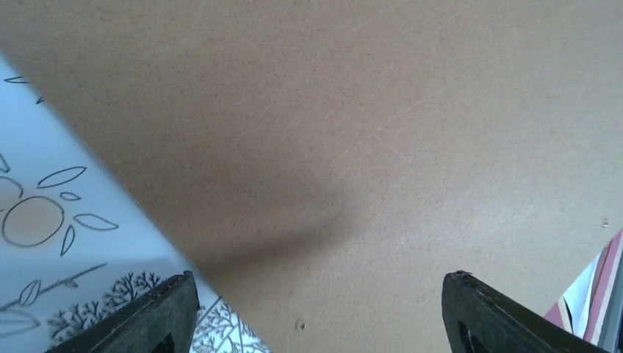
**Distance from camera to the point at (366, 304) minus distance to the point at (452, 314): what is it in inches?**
1.6 inches behind.

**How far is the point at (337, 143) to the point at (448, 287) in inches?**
I'd say 2.5 inches.

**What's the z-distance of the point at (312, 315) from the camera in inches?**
It's 4.7 inches away.

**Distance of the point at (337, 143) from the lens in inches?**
Close to 4.8 inches.

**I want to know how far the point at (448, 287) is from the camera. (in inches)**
About 3.5 inches from the camera.

